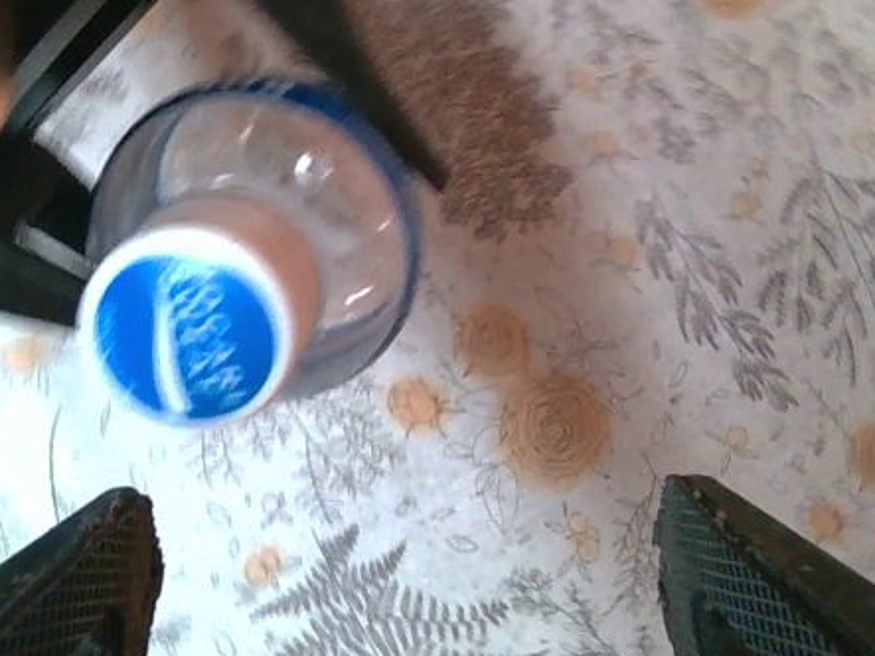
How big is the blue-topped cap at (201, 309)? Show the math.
True size ≈ 3.3 cm
Edges: (135, 406), (270, 209)
Size in the image = √((270 − 135)² + (406 − 209)²) = 239 px
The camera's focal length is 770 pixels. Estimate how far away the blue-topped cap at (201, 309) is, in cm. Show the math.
Distance from the camera = focal length × true size / size in the image = 770 × 3.3 / 239 = 10.6 cm
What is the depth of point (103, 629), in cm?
8.1
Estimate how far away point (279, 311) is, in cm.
9.9
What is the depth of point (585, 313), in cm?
31.2
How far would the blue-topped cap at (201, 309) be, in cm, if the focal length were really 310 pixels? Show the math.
Distance from the camera = focal length × true size / size in the image = 310 × 3.3 / 239 = 4.3 cm
